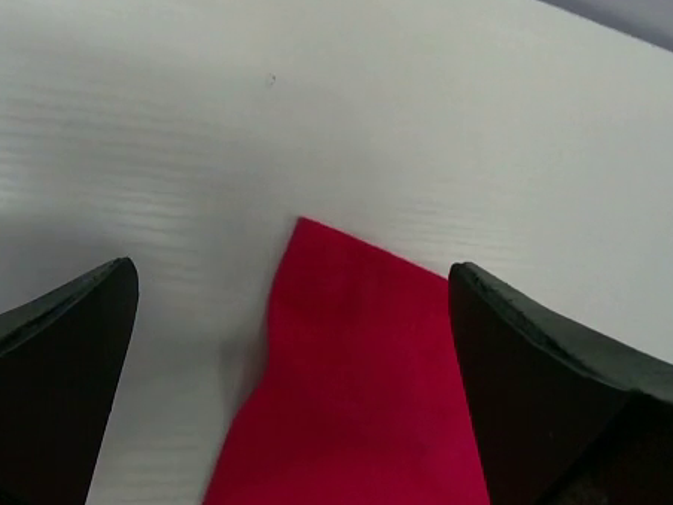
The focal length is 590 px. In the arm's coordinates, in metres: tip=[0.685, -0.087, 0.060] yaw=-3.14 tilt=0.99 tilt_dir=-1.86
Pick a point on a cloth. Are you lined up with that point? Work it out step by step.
Cloth: pixel (349, 459)
Where the gripper would land, going straight down: (257, 265)
Offset right in the picture ≈ 0.032 m
Offset up in the picture ≈ -0.062 m
Picture right, in the arm's axes = (cos(yaw), sin(yaw)) = (cos(-3.14), sin(-3.14)) = (-1.000, -0.002)
Picture up, in the arm's axes = (-sin(yaw), cos(yaw)) = (0.002, -1.000)
Move = offset right × picture right + offset up × picture up = 0.032 × (-1.000, -0.002) + (-0.062) × (0.002, -1.000) = (-0.032, 0.062) m
New position = tip + move = (0.685, -0.087) + (-0.032, 0.062) = (0.653, -0.025) m
Distance to move = √((-0.032)² + 0.062²) = 0.070 m
Lined up (within 0.02 m)? 0.070 ≥ 0.02, so no
